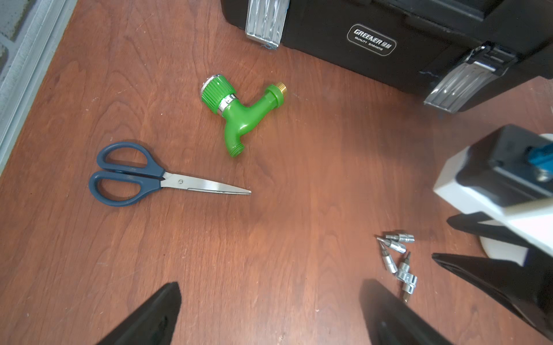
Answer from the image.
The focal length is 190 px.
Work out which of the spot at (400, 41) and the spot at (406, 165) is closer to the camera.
spot at (400, 41)
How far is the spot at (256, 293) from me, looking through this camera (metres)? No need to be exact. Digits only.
0.21
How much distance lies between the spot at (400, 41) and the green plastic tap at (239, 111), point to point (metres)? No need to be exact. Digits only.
0.20
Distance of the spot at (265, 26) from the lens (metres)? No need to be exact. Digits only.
0.24
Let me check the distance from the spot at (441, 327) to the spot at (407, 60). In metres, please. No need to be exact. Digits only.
0.31
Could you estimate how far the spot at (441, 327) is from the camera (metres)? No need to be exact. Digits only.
0.23
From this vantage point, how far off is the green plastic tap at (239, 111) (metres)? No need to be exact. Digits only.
0.22
